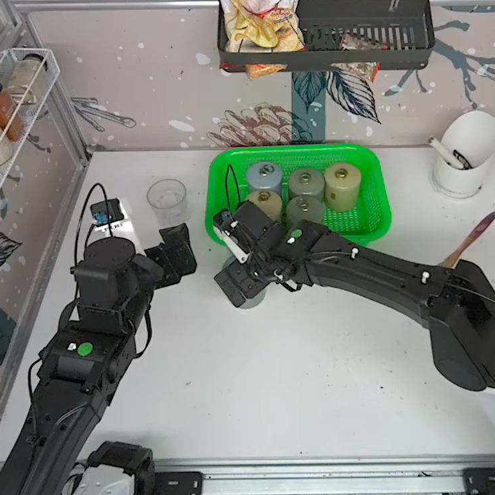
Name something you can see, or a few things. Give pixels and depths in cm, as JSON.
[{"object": "orange spice bottle", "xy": [0, 105], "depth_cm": 76.3}, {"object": "white utensil handle", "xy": [450, 158], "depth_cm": 106.1}, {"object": "pale spice jar", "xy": [24, 73], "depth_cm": 87.5}]
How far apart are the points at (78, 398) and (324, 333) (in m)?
0.513
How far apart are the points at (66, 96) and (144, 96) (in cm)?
17.9
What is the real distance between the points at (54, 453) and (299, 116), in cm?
90.7
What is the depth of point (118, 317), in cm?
55.4
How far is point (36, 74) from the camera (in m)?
0.865
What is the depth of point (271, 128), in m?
1.239
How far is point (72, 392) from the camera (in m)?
0.493
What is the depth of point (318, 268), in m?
0.633
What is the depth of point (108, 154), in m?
1.242
